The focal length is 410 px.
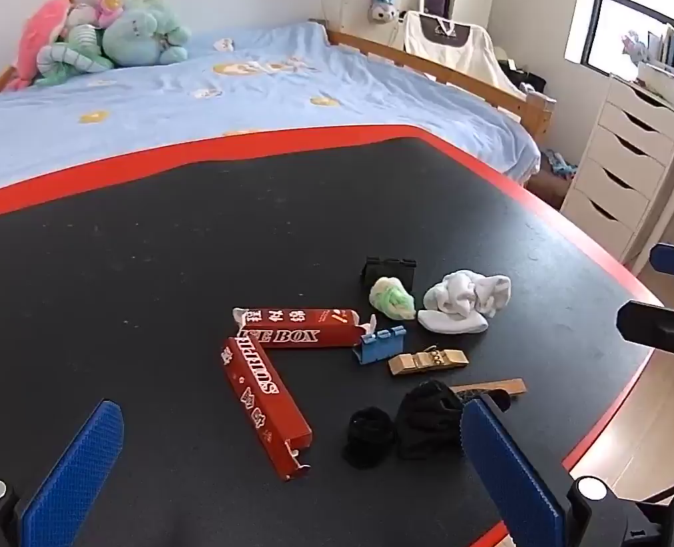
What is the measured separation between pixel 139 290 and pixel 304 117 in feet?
2.043

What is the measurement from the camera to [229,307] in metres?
0.283

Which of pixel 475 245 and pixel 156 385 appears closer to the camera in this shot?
pixel 156 385

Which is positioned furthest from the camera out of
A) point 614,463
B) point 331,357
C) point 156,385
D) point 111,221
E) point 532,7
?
point 532,7

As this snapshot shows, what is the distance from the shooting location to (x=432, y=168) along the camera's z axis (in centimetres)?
53.1

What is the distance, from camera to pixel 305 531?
0.174 meters

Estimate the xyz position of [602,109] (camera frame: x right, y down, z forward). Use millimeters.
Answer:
(1021, -619, 1230)

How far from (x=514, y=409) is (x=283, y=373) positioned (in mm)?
157

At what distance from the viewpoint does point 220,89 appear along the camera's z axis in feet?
2.984

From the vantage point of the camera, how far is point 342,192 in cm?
43.6

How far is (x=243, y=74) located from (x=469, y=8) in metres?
1.430

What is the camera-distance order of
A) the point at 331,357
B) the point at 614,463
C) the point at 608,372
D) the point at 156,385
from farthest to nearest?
the point at 614,463 → the point at 608,372 → the point at 331,357 → the point at 156,385

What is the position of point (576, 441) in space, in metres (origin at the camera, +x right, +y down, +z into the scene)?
(0.169, 0.113, 0.233)

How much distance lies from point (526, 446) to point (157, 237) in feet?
1.074

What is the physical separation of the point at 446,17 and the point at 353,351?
2.050 m

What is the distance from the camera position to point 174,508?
0.169 m

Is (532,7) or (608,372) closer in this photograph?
(608,372)

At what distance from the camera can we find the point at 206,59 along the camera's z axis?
1.188m

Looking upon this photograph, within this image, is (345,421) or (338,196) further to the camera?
(338,196)

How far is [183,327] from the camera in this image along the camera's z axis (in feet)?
0.857

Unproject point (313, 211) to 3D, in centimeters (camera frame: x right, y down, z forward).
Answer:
(-2.3, -6.1, 39.9)

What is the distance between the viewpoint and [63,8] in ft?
2.967

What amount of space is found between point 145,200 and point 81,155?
329 millimetres
